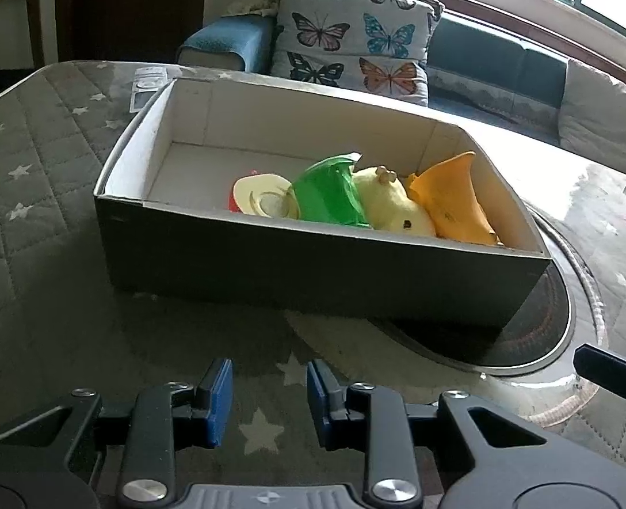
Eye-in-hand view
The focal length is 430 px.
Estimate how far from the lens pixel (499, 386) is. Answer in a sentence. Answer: As far as I can tell, pixel (499, 386) is 9.7 in from the camera.
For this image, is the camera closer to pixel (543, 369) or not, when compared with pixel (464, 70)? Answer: yes
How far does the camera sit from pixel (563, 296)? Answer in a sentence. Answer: In this image, the depth of pixel (563, 296) is roughly 13.0 in.
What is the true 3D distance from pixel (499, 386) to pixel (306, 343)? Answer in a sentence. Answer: A straight line from pixel (499, 386) to pixel (306, 343) would be 5.0 in long.
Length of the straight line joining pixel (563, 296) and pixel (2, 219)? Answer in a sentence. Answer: Pixel (563, 296) and pixel (2, 219) are 18.7 in apart.
